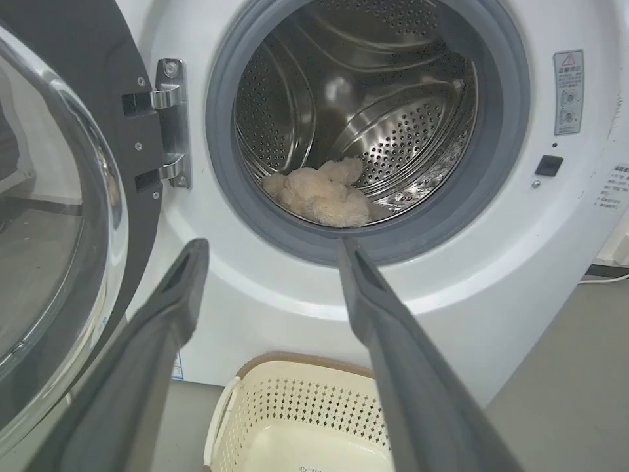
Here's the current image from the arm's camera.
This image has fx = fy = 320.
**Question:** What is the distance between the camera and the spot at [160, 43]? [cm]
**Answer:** 33.0 cm.

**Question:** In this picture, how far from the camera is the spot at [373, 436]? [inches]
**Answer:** 21.4 in.

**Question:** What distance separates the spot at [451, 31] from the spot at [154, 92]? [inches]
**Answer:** 12.1 in.

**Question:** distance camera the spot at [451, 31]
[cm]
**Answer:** 34.0 cm.

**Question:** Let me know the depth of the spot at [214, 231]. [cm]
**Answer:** 43.5 cm.

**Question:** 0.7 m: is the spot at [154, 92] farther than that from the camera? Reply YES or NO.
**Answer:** NO.

